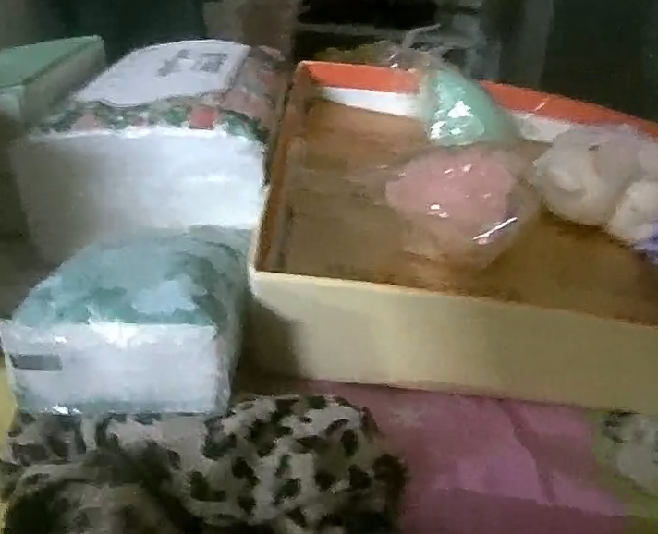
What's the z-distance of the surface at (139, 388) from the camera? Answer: approx. 11.3 cm
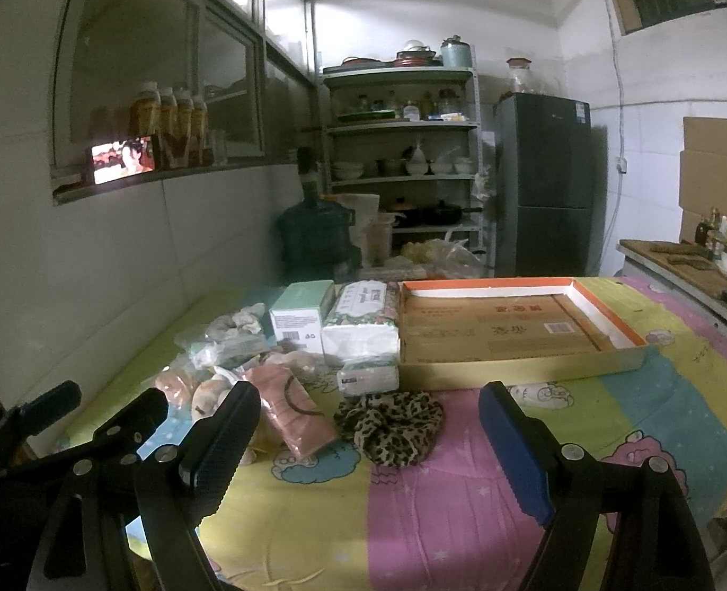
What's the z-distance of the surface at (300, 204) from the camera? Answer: approx. 113.7 cm
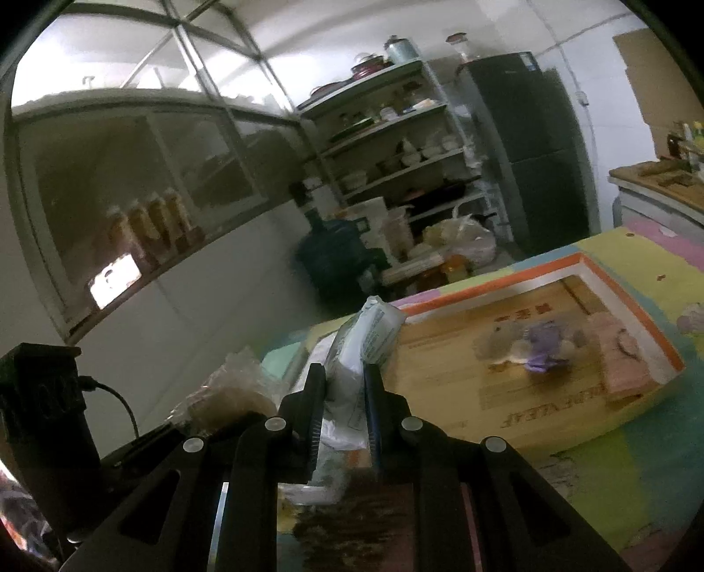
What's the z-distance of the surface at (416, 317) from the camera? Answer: approx. 36.0 cm
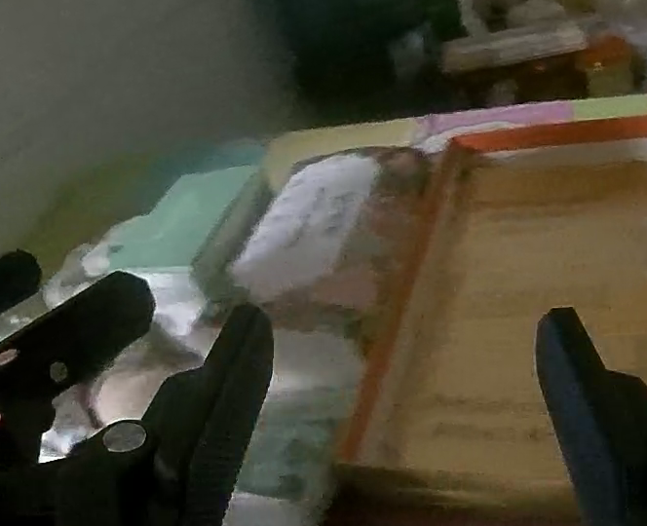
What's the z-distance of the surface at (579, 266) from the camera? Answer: approx. 28.1 cm
